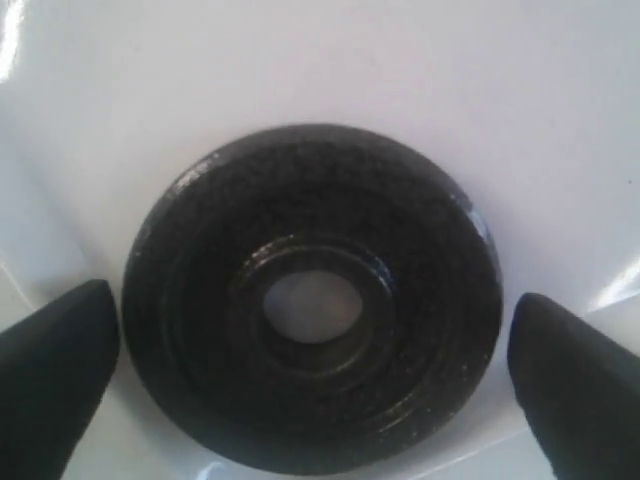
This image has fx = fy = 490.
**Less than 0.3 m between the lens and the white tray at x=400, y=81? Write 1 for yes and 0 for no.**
1

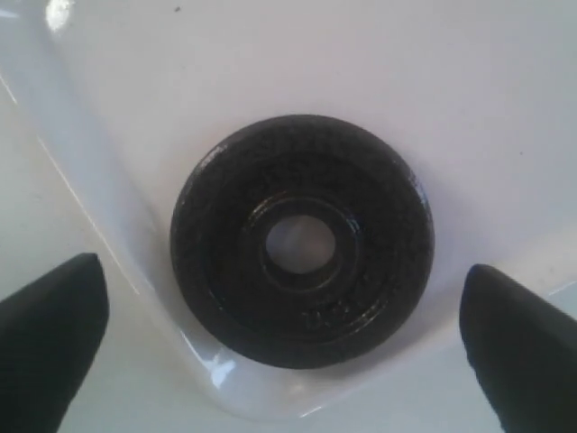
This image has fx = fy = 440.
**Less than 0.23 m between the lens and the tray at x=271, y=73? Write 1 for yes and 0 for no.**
1

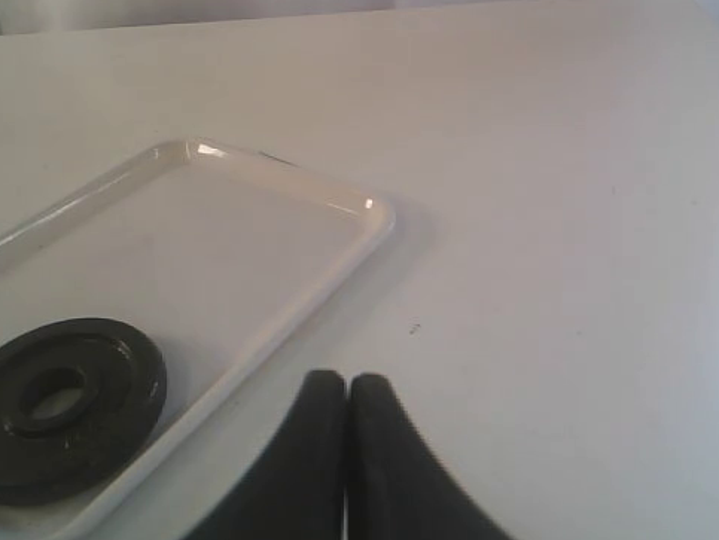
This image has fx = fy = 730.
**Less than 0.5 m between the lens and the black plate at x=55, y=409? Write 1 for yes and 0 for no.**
1

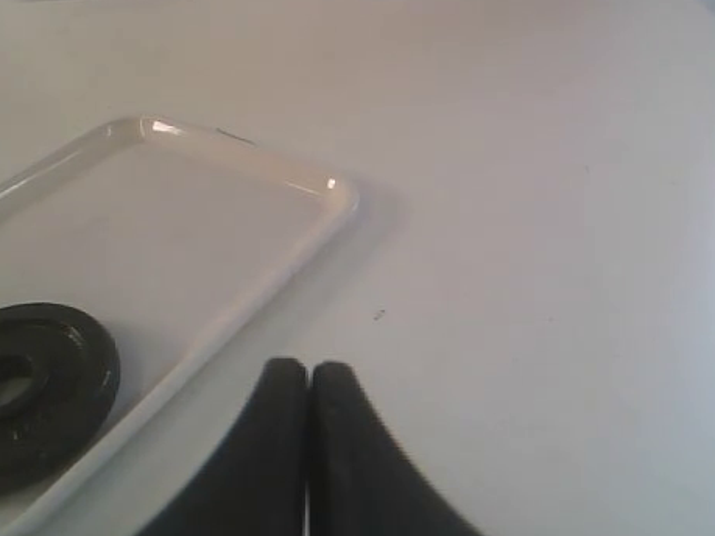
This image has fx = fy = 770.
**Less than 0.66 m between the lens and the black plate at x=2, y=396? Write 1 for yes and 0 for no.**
1

